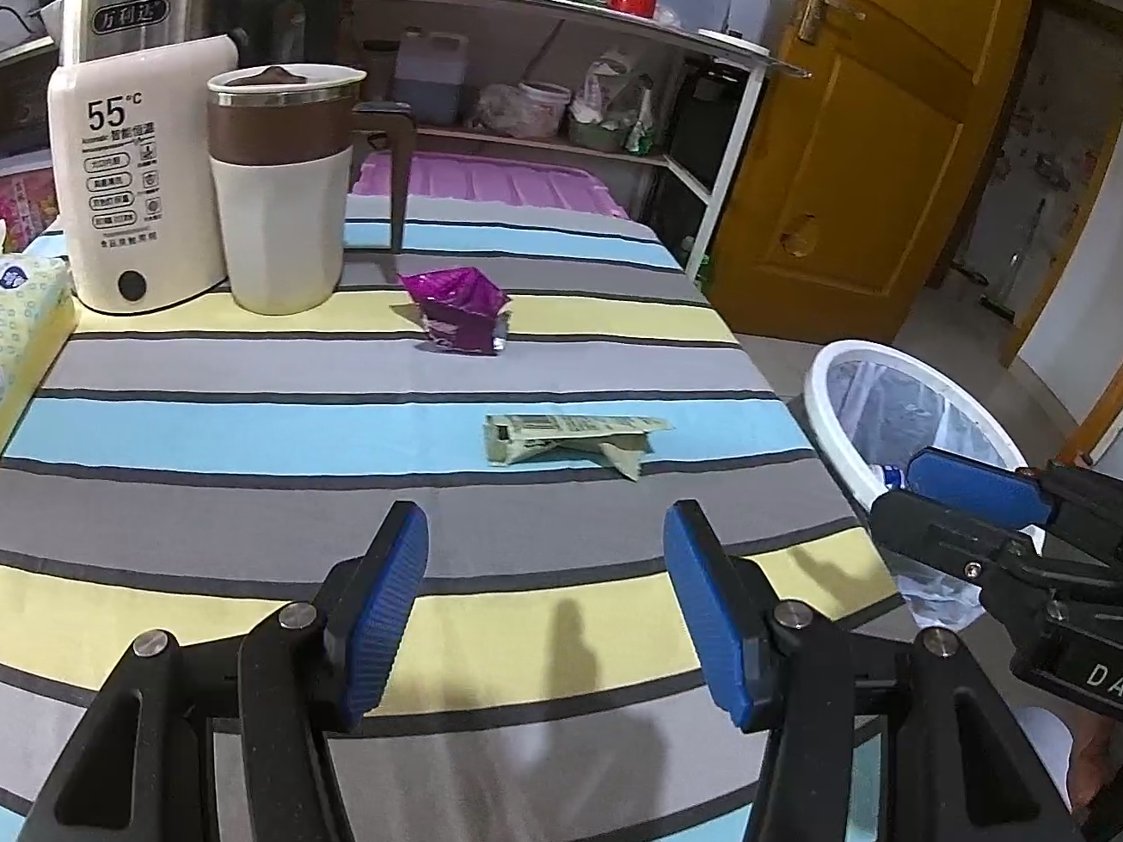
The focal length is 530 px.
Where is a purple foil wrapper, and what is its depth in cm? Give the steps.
Position in the image: (457, 301)
Endpoints: (444, 348), (456, 267)
Size in pixels = √((456 − 444)² + (348 − 267)²) = 82 px
Physical size ≈ 4.5 cm
Depth = focal length × physical size / size in pixels = 530 × 4.5 / 82 = 29.1 cm
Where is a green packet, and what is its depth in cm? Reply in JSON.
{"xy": [510, 437], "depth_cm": 22.1}
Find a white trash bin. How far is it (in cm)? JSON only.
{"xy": [878, 406], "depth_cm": 42.5}
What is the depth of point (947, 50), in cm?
88.3
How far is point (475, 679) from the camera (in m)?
0.155
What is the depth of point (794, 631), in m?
0.070
